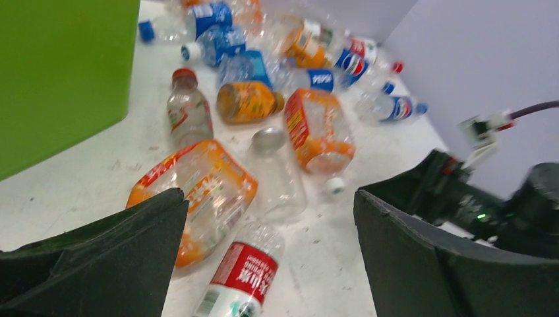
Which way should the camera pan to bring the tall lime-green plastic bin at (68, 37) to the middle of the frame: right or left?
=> left
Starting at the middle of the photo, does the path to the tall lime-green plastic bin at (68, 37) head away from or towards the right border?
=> away from
